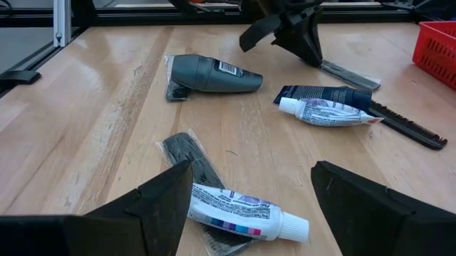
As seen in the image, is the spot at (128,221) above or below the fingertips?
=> below
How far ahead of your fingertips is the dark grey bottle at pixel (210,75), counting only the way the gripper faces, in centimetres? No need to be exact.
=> 18 cm
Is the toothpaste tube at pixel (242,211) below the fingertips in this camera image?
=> yes
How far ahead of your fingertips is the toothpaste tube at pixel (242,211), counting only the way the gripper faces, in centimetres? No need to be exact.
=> 3 cm
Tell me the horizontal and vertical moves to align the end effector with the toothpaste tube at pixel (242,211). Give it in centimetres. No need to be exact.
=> left: 0 cm, then down: 5 cm
